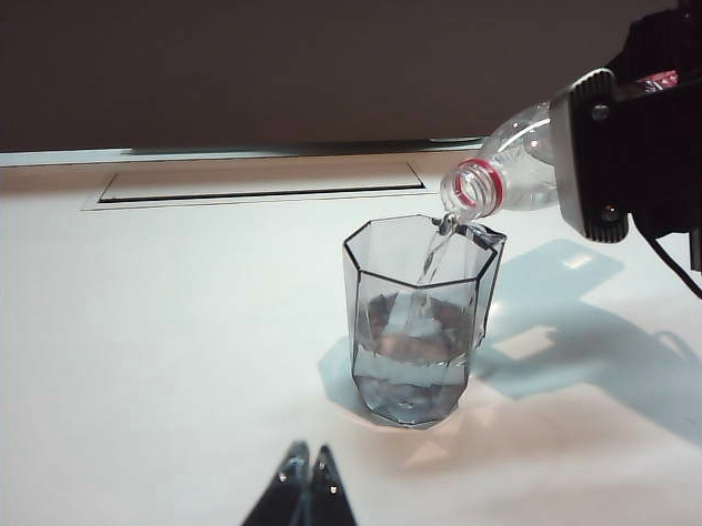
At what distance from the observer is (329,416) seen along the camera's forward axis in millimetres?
306

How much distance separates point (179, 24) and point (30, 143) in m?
0.254

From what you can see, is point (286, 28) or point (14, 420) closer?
point (14, 420)

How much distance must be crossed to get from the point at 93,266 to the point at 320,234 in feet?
0.688

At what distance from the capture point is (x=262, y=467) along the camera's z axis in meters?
0.276

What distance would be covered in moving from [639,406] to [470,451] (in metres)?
0.116

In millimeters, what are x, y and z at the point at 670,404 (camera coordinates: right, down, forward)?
(200, 89, 313)

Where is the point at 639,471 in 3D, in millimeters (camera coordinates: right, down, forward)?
(157, 113, 272)

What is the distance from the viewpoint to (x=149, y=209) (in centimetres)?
56.7

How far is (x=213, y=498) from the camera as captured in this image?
0.260 metres

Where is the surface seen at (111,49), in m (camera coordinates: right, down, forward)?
(-0.286, -0.256, 0.613)

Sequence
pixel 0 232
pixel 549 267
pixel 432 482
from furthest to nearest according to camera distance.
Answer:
pixel 0 232
pixel 549 267
pixel 432 482

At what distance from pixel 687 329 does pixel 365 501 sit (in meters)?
0.284

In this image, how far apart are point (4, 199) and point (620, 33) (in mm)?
795

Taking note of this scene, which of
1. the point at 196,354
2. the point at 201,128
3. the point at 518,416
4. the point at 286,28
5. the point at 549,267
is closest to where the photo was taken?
the point at 518,416

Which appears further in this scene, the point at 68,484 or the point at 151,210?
the point at 151,210

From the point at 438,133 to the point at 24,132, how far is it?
545 millimetres

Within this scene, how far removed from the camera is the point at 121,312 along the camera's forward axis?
401mm

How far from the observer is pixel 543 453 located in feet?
0.925

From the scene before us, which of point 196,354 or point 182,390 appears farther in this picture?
point 196,354

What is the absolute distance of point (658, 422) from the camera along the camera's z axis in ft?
0.986

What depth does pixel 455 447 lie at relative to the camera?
28.6 centimetres

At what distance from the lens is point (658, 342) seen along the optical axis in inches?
14.40
